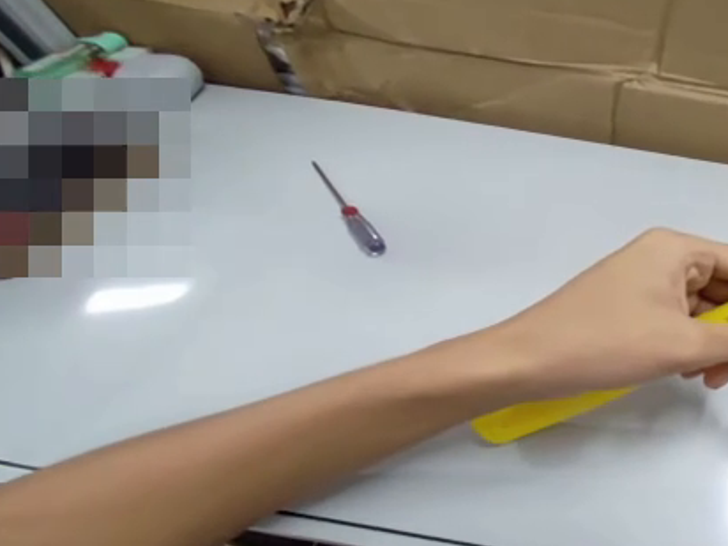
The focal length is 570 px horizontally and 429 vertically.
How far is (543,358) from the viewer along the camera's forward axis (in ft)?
0.61

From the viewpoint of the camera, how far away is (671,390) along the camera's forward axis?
258mm

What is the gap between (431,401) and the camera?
20.3cm

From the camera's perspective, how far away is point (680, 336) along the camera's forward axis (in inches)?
6.39

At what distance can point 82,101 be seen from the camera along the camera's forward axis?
511 millimetres

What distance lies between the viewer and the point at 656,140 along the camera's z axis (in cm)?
41.6

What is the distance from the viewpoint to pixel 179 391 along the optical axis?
14.61 inches
